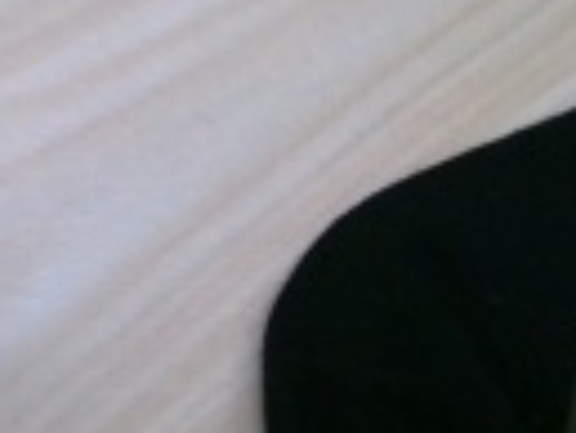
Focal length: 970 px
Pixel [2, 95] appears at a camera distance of 17 centimeters.
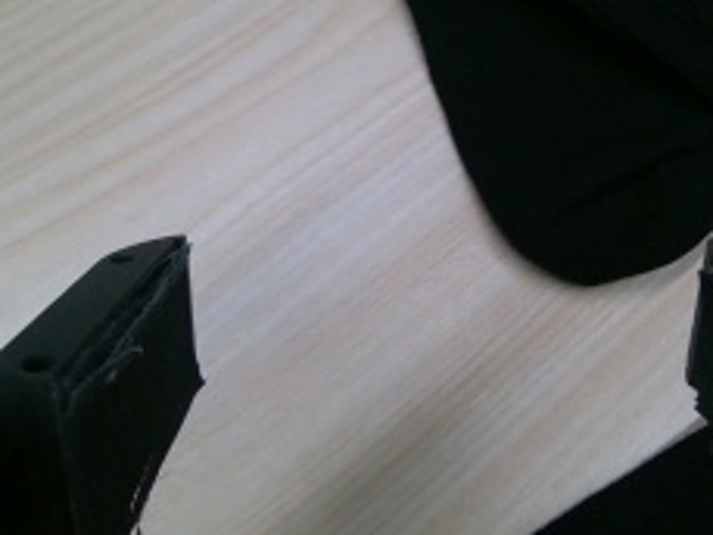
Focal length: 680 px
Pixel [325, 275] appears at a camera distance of 17 centimeters.
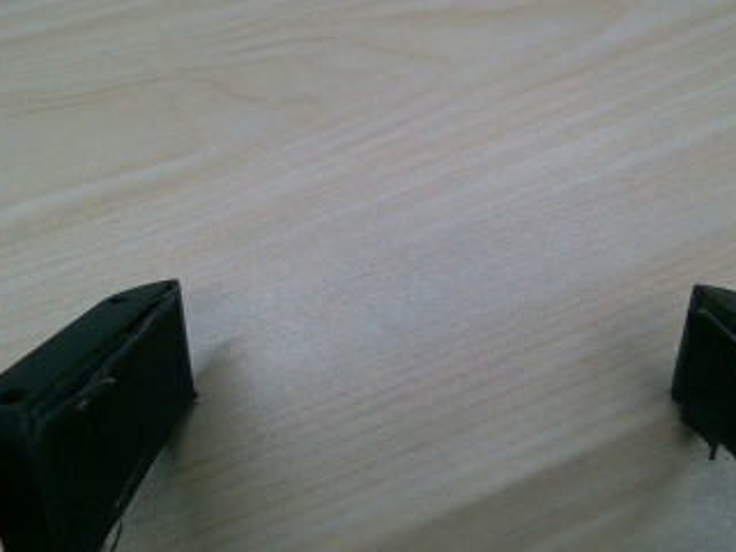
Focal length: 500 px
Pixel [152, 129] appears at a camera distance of 13 centimeters.
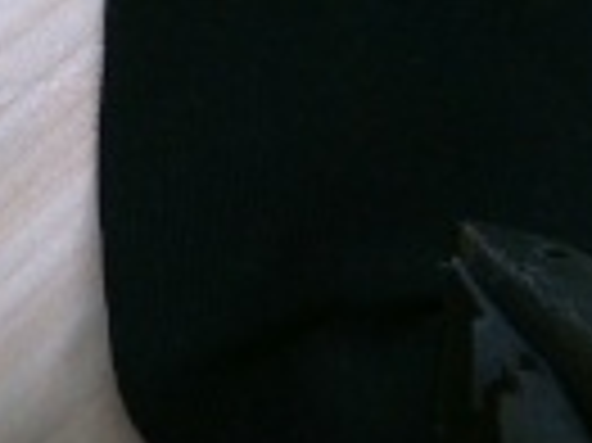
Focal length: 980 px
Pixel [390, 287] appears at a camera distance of 14 centimeters.
